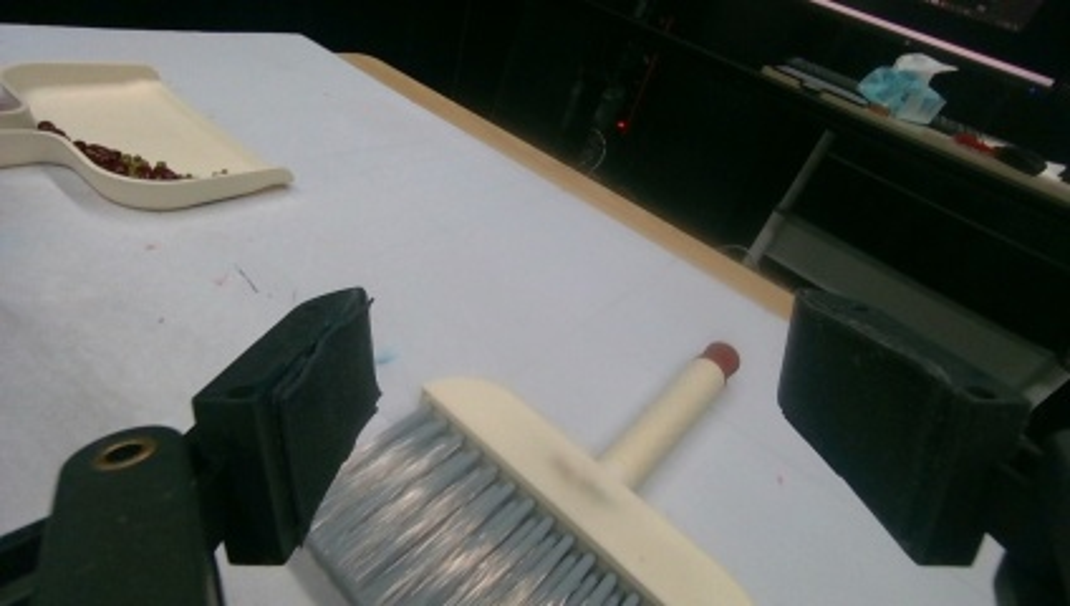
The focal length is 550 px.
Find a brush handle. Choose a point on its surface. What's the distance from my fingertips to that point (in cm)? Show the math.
Where the fingertips would meet: at (577, 334), depth: about 11.2 cm
Brush handle: at (670, 415), depth: about 26.6 cm
Ahead = object depth - fingertip depth = 26.6 - 11.2 = 15.4 cm
Right of the fingertips: about 5.7 cm
Down from the fingertips: about 4.8 cm
Total distance = sqrt(ahead^2 + right^2 + down^2) = sqrt(15.4^2 + 5.7^2 + 4.8^2) = 17.1 cm
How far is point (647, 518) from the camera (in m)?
0.21
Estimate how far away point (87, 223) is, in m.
0.28
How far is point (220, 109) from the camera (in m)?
0.43
